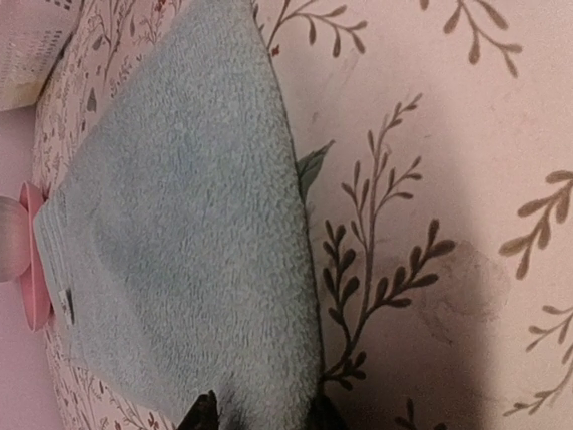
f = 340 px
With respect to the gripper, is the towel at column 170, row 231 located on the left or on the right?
left
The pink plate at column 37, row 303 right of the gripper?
no
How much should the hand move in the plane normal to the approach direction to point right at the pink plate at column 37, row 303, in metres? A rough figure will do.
0.25 m left, 0.12 m down
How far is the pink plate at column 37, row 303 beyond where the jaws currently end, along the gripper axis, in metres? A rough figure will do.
0.19 m
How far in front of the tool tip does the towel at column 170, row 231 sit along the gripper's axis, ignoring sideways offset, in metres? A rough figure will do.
0.06 m
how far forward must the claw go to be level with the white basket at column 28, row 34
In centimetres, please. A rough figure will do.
28 cm
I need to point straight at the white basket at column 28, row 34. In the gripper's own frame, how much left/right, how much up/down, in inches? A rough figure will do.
10 in left, 7 in up
